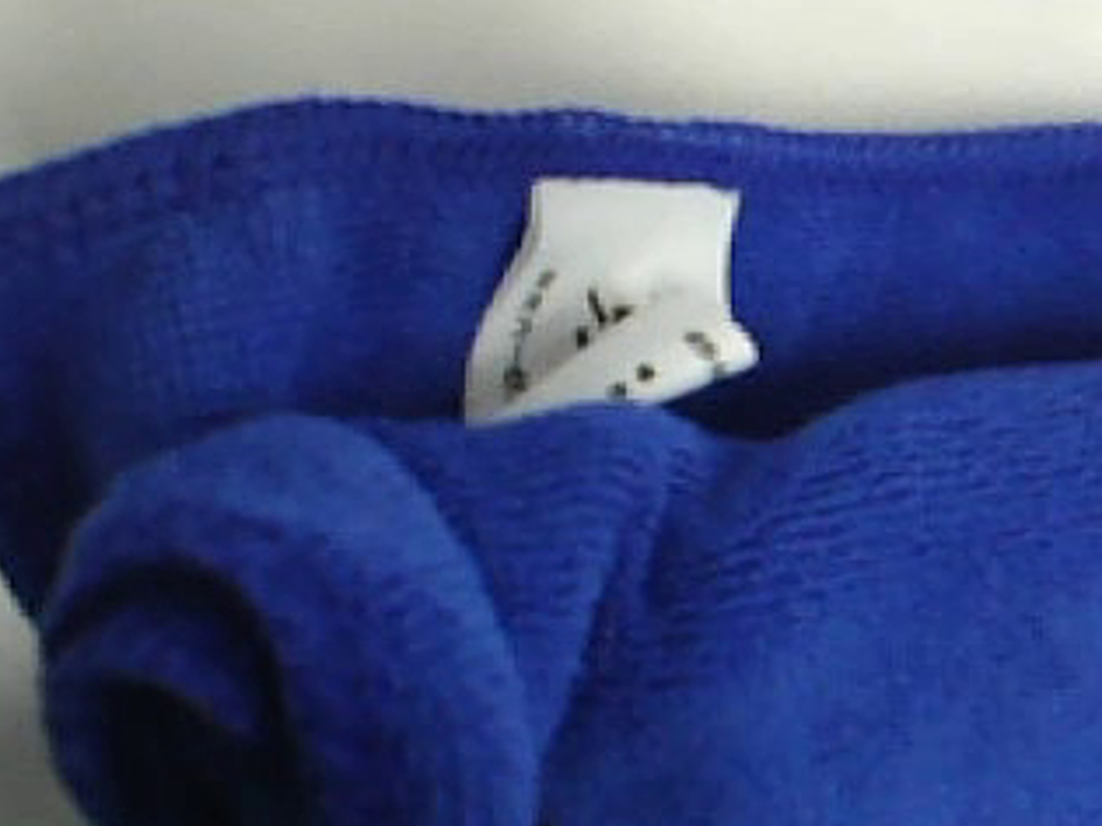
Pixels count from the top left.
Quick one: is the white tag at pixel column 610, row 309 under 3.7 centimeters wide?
yes

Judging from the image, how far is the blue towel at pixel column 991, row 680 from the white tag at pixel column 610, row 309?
4.6 centimeters

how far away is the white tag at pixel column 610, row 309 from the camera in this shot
14.8 centimeters

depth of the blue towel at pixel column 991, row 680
14.9 centimeters

